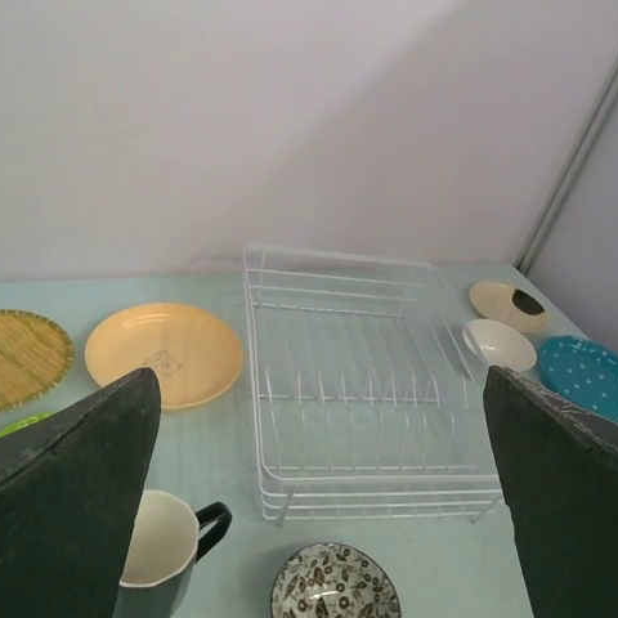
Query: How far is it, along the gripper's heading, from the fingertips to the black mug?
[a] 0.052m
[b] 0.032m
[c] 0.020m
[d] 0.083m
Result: [a]
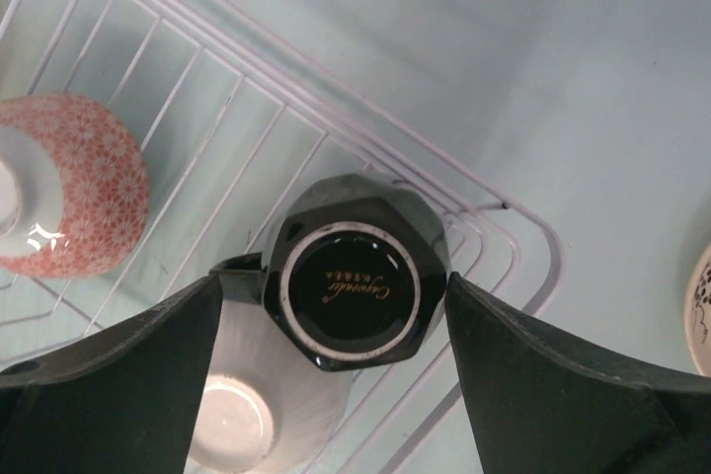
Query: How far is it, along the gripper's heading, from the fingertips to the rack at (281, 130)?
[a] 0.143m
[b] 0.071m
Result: [a]
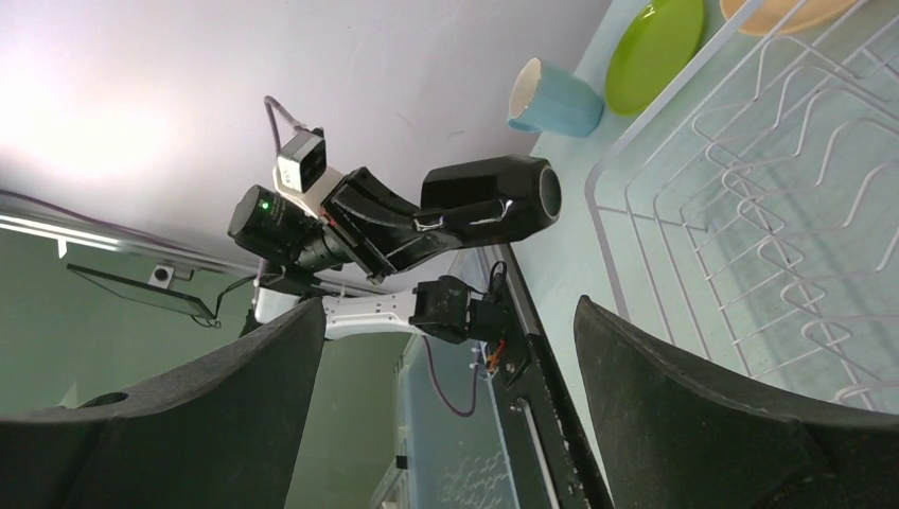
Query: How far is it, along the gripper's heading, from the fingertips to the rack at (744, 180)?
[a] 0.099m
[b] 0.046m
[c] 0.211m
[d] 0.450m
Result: [c]
